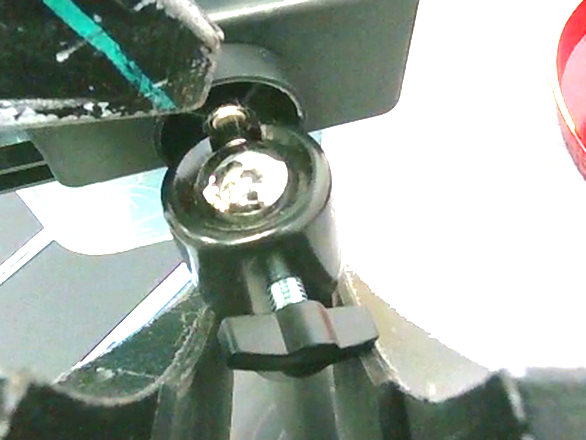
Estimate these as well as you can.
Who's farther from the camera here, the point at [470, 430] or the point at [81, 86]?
the point at [81, 86]
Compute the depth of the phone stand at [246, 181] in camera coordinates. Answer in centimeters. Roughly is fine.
approximately 9 centimeters
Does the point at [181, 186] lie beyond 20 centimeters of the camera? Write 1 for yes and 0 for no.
0
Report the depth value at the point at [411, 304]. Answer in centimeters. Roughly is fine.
approximately 26 centimeters
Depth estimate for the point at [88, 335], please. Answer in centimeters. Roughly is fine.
approximately 26 centimeters
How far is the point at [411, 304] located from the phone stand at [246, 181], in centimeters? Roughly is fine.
approximately 19 centimeters
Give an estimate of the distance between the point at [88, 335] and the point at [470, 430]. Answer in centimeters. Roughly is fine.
approximately 24 centimeters
